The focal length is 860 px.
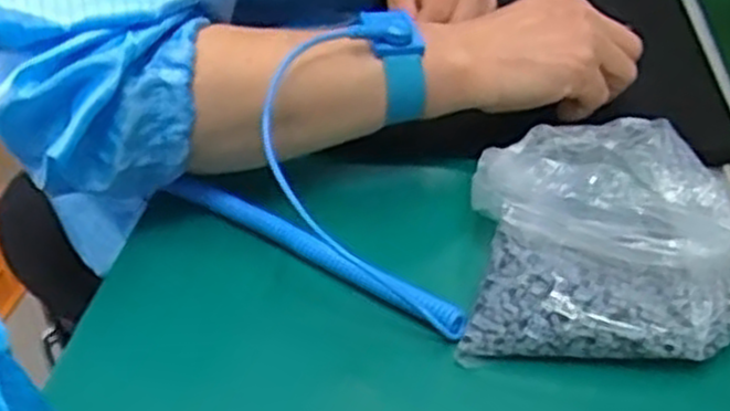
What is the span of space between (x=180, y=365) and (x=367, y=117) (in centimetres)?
14.9

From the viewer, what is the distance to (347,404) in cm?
34.8

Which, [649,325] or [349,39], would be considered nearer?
[649,325]

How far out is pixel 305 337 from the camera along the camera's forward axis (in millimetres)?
381

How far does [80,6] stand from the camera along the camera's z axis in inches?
14.94

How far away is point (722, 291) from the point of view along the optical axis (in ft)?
1.20

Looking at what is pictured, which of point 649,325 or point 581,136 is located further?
point 581,136

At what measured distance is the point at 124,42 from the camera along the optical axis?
377 mm

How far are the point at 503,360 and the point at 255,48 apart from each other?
0.623 ft

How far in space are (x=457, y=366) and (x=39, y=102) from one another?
208mm

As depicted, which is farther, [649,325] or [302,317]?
[302,317]

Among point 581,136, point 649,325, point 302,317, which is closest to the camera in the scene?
point 649,325

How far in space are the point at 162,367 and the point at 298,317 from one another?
0.204ft

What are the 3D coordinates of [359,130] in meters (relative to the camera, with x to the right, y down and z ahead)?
(-0.002, -0.037, 0.436)

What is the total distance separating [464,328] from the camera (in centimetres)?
37.0

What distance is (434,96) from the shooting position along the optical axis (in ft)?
1.49

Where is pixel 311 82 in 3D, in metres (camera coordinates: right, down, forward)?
(-0.025, -0.059, 0.426)

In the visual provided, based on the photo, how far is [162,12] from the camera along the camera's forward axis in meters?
0.39

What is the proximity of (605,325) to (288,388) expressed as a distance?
0.443 ft

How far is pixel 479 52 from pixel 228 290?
0.18 m

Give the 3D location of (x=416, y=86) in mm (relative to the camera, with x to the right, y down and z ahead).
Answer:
(27, -60, 444)

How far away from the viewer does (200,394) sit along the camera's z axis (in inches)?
14.17

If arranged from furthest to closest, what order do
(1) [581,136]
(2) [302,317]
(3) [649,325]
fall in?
(1) [581,136] → (2) [302,317] → (3) [649,325]
